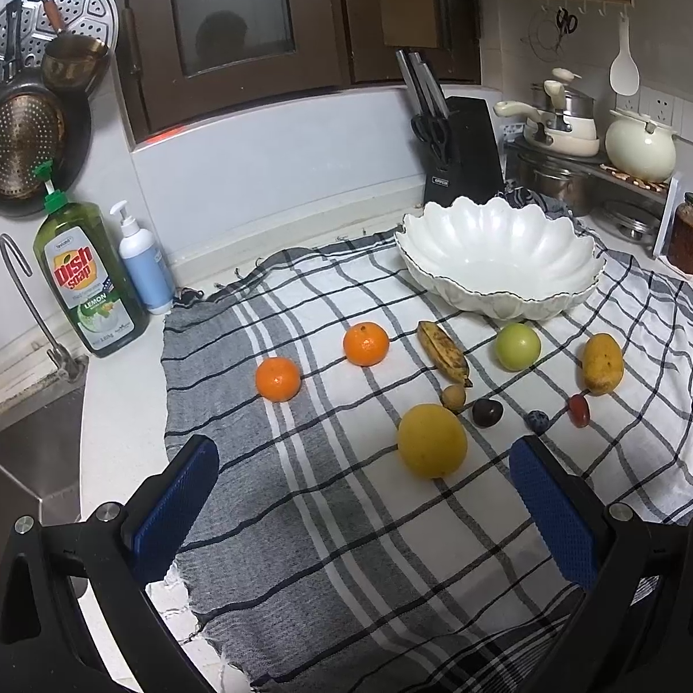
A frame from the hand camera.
Tap the green dish soap bottle located at (79,262) on its left side, camera view. Does the green dish soap bottle located at (79,262) end up closer or farther, relative to the big yellow fruit located at (430,435)?
=> Closer
To crop the green dish soap bottle located at (79,262) out of this picture while leaving the big yellow fruit located at (430,435) in, which edge, left or right, should the crop come from?
=> Left
Working up from the photo's lower edge, would the green dish soap bottle located at (79,262) be met sooner than the big yellow fruit located at (430,435)?
=> No
